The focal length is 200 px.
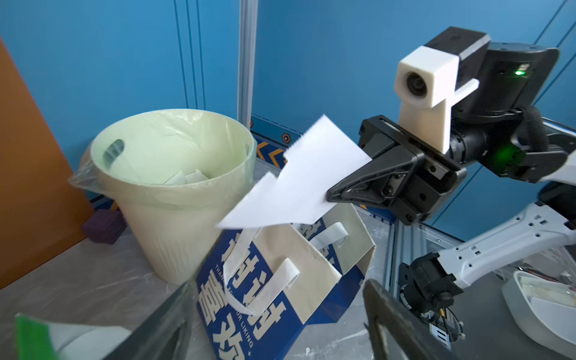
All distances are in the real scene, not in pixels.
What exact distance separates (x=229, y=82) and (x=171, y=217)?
24.42 inches

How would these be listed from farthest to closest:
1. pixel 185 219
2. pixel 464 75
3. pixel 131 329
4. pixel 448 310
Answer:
pixel 448 310
pixel 131 329
pixel 185 219
pixel 464 75

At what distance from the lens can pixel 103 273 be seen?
1.491 ft

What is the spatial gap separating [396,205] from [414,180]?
0.030 metres

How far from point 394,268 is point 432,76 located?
59.8cm

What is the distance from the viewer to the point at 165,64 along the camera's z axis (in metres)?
0.545

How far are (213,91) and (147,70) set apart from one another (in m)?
0.237

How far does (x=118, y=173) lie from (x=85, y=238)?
11.50 inches

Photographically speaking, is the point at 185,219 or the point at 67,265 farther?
the point at 67,265

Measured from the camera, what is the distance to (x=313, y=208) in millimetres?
191

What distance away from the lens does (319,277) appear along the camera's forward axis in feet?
0.862

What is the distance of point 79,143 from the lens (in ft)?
1.455

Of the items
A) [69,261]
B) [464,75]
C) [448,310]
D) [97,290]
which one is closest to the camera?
[464,75]

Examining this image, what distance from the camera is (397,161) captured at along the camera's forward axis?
179 millimetres

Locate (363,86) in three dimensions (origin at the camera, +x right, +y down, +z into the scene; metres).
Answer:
(0.256, -0.268, 0.635)

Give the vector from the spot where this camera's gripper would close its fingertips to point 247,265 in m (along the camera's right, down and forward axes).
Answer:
(-0.059, 0.090, 0.245)

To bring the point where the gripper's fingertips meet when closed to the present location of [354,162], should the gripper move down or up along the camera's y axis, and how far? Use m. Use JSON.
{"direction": "up", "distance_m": 0.062}

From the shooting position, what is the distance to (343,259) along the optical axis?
33.7cm

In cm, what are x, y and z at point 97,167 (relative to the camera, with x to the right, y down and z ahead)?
(-25.3, -1.2, 27.7)

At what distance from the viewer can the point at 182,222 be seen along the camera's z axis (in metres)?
0.320

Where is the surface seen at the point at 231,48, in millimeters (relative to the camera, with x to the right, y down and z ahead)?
(-181, -433, 725)

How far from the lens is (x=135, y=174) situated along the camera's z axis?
433 mm

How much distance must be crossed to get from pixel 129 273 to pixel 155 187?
0.330 m

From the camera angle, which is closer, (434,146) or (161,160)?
(434,146)

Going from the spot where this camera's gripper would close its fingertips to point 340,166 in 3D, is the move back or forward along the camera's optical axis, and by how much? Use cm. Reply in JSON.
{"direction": "forward", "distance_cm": 6.6}

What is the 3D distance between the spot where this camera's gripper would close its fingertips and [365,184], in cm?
15.1
